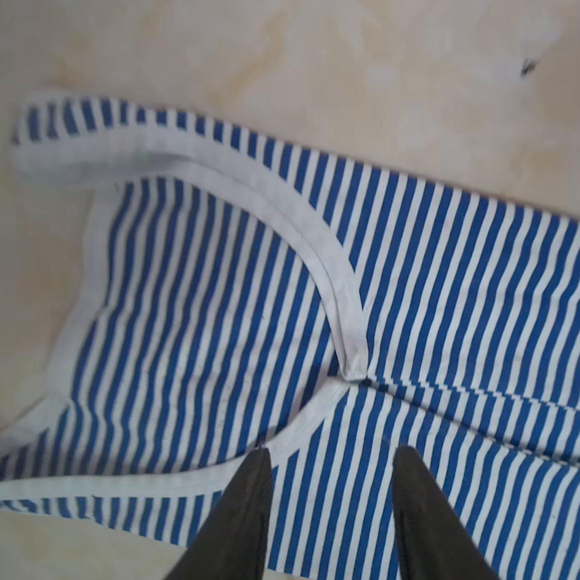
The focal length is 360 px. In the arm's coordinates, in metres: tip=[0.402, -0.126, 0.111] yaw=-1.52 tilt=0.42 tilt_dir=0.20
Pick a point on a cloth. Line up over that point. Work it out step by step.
Cloth: at (330, 308)
Where the gripper would land: (333, 358)
Error right in the picture ~ -0.002 m
Error up in the picture ~ 0.026 m
Picture right, in the arm's axes = (cos(yaw), sin(yaw)) = (cos(-1.52), sin(-1.52)) = (0.051, -0.999)
Picture up, in the arm's axes = (-sin(yaw), cos(yaw)) = (0.999, 0.051)
Move = error right * picture right + error up * picture up = -0.002 * (0.051, -0.999) + 0.026 * (0.999, 0.051) = (0.026, 0.003) m
New position = tip + move = (0.402, -0.126) + (0.026, 0.003) = (0.428, -0.123) m
Length of the move = sqrt(0.026**2 + 0.003**2) = 0.026 m
Lined up to begin with (within 0.02 m)? 0.026 >= 0.02, so no
